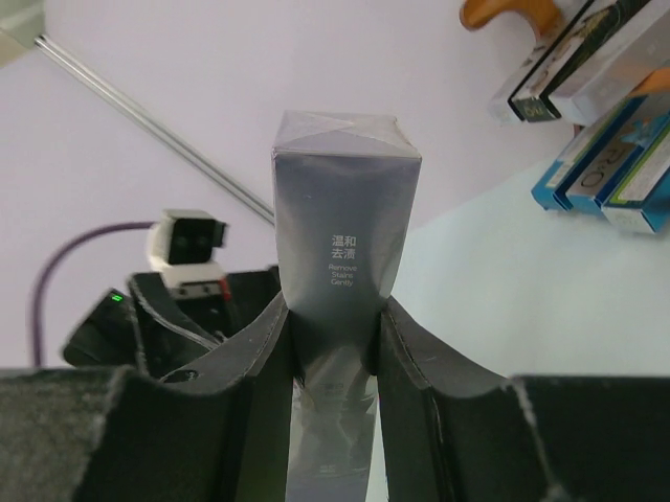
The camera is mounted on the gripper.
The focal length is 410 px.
Of the point at (588, 218) and the point at (113, 160), the camera is closer to the point at (588, 218).
The camera's distance to the point at (437, 32) comes out to 62 cm.
The point at (163, 95) appears at a camera distance of 91 cm.
The range from the camera to the point at (574, 334) is 46 cm.
The actual distance between the point at (73, 207) and the point at (588, 218) is close to 96 cm.
The direct distance between the point at (574, 334) and the point at (113, 160) works out to 97 cm.
